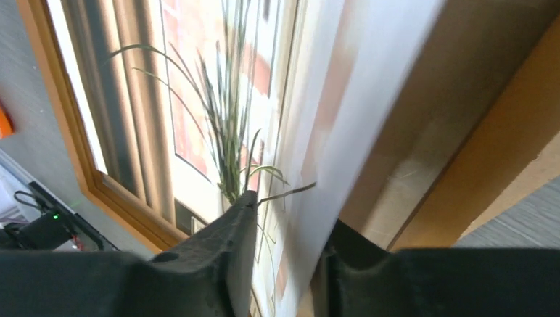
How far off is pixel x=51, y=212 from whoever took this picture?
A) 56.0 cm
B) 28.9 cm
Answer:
A
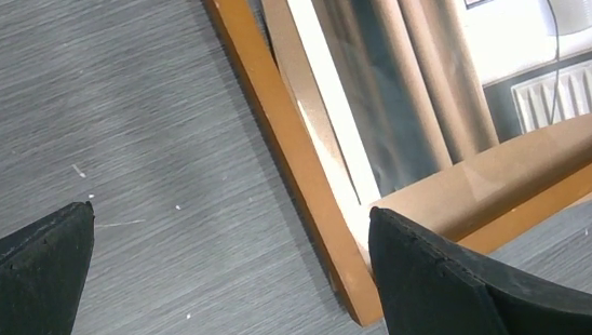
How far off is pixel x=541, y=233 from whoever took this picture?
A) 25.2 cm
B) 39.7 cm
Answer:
B
